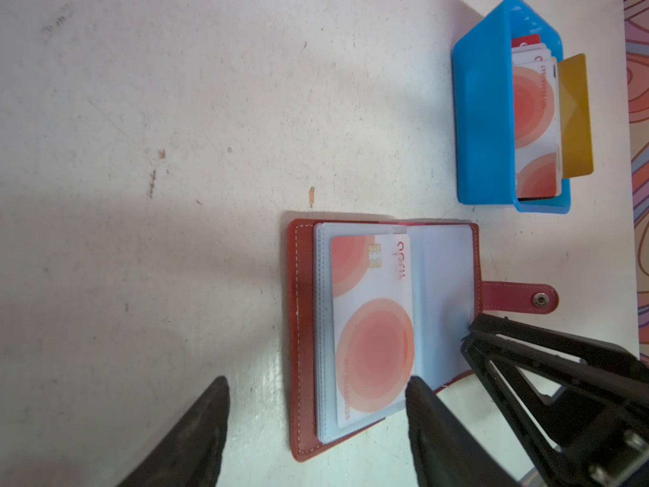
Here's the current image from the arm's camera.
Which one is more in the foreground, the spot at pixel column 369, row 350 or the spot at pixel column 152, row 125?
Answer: Closer: the spot at pixel column 152, row 125
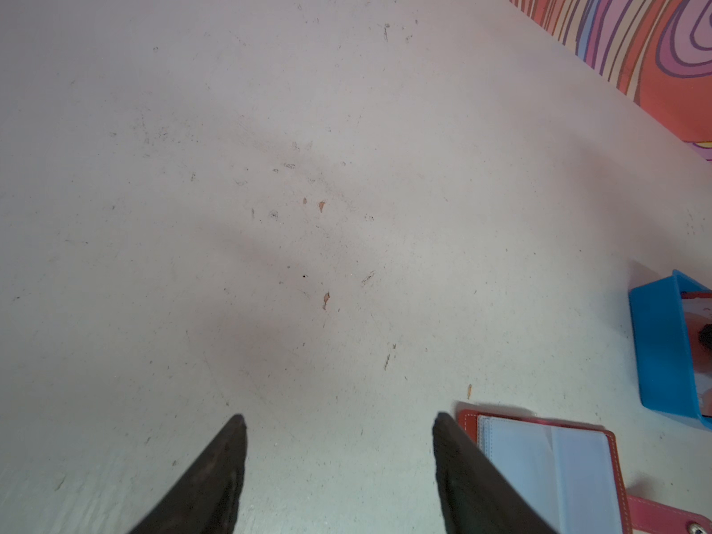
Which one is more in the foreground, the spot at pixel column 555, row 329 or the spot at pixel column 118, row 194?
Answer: Closer: the spot at pixel column 118, row 194
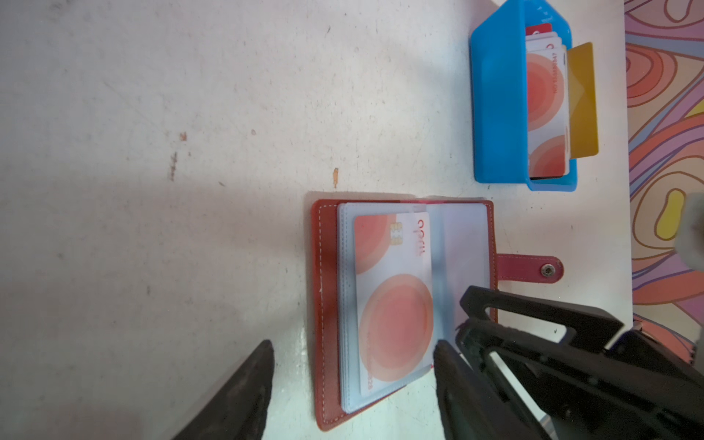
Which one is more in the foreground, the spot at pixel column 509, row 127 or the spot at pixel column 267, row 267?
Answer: Closer: the spot at pixel column 267, row 267
